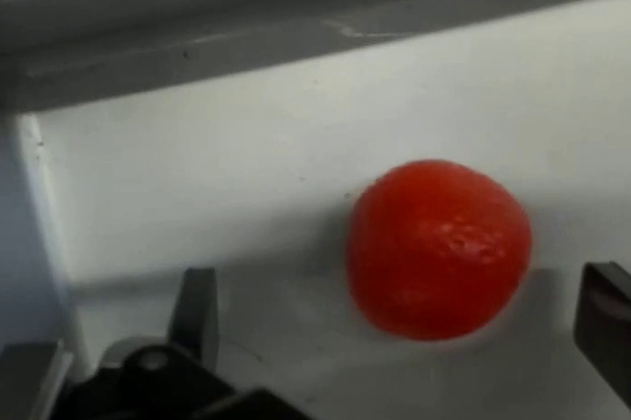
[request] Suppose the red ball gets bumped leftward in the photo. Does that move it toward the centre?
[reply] yes
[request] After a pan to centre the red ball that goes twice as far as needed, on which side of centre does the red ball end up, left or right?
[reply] left
